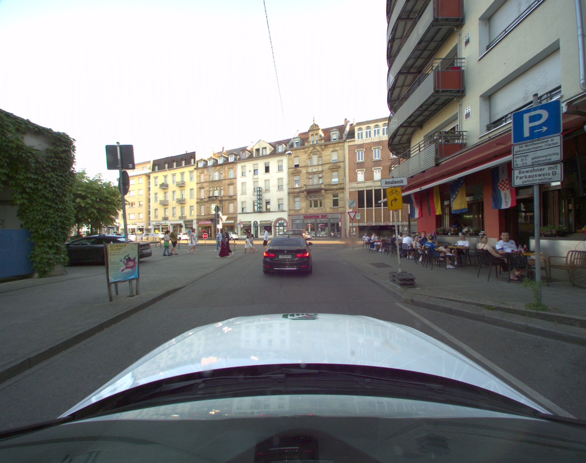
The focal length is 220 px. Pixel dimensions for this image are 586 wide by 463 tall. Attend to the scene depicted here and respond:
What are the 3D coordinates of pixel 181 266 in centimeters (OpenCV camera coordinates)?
(-535, 167, 1018)

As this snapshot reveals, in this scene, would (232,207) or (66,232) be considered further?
(232,207)

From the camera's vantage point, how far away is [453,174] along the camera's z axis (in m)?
8.64

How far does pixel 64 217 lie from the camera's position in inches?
310

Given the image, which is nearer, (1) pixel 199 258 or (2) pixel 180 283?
(2) pixel 180 283

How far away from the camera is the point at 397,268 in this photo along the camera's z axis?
848cm

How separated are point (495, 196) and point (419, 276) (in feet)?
12.8

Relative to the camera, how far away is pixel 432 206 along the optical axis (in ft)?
35.3

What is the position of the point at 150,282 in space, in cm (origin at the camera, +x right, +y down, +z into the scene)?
(-464, 162, 695)

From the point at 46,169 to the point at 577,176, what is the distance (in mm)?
15462

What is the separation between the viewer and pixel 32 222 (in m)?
7.12

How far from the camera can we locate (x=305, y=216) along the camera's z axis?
131 ft

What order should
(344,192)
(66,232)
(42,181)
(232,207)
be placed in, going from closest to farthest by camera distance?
(42,181)
(66,232)
(344,192)
(232,207)

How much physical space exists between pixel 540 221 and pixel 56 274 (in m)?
16.0

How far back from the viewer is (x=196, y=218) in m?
50.3

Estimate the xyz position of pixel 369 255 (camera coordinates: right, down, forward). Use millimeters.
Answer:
(4278, 1460, 12974)

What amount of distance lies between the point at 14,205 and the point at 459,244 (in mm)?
15474

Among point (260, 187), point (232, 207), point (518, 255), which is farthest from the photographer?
point (232, 207)

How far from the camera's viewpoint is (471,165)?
27.6 ft

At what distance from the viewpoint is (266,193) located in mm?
43246

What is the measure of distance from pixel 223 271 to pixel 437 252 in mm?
8240

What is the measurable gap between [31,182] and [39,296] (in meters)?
4.32
